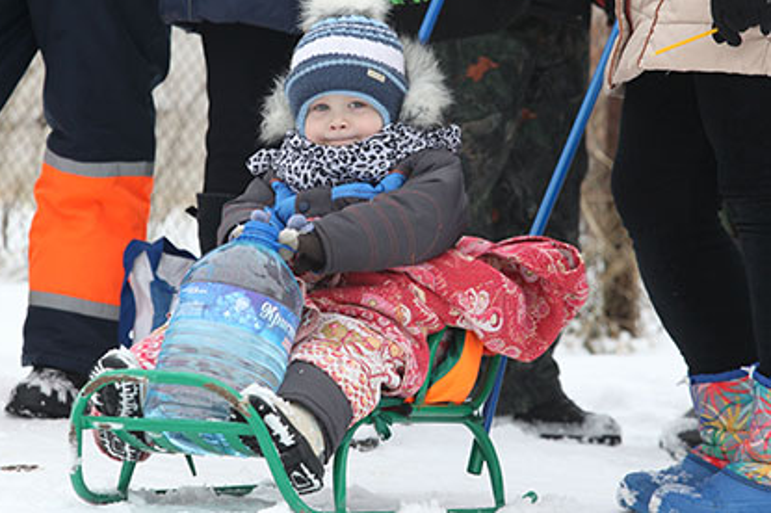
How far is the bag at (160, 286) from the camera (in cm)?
682.8
